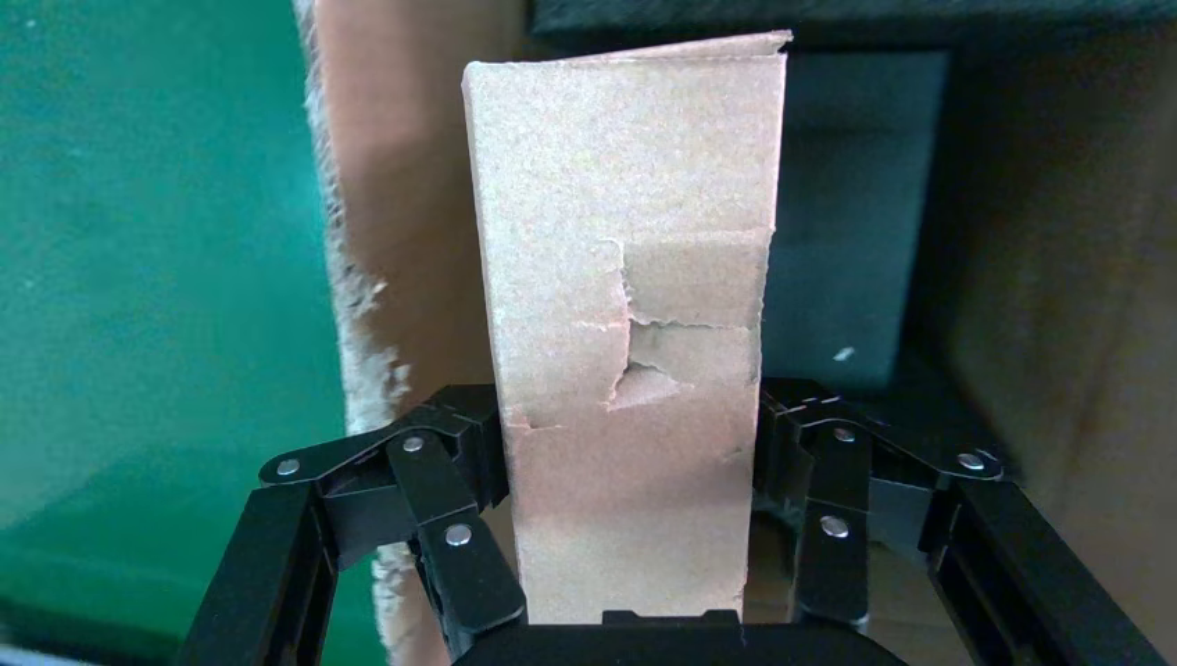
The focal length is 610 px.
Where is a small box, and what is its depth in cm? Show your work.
Location: (632, 346)
Edges: (492, 349), (760, 322)
Apparent size = sqrt((760 - 492)^2 + (349 - 322)^2) = 269 px
True size: about 5.5 cm
Distance from the camera = focal length * true size / apparent size = 610 * 5.5 / 269 = 12.5 cm
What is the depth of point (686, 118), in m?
0.11
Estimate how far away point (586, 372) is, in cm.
12.8
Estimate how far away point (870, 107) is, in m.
0.34
